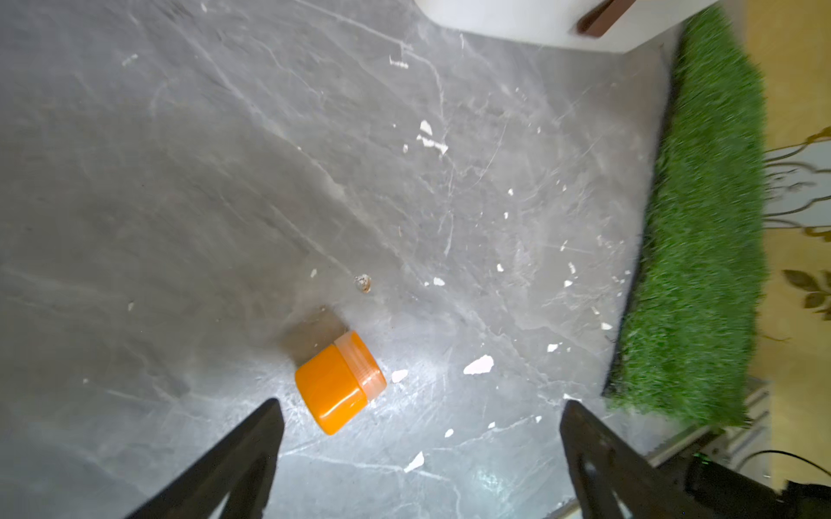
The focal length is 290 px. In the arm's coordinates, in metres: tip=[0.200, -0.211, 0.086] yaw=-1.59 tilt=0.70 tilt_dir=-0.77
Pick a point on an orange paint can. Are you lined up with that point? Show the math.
Orange paint can: at (338, 381)
Going straight down, the gripper lands at: (368, 368)
Error right in the picture ≈ -0.014 m
Error up in the picture ≈ -0.004 m
Picture right, in the arm's axes = (cos(yaw), sin(yaw)) = (cos(-1.59), sin(-1.59)) = (-0.019, -1.000)
Picture up, in the arm's axes = (-sin(yaw), cos(yaw)) = (1.000, -0.019)
Move = error right × picture right + error up × picture up = -0.014 × (-0.019, -1.000) + (-0.004) × (1.000, -0.019) = (-0.004, 0.014) m
New position = tip + move = (0.200, -0.211) + (-0.004, 0.014) = (0.196, -0.197) m
Length of the move = √((-0.004)² + 0.014²) = 0.015 m
Lined up (within 0.02 m)? 0.015 < 0.02, so yes
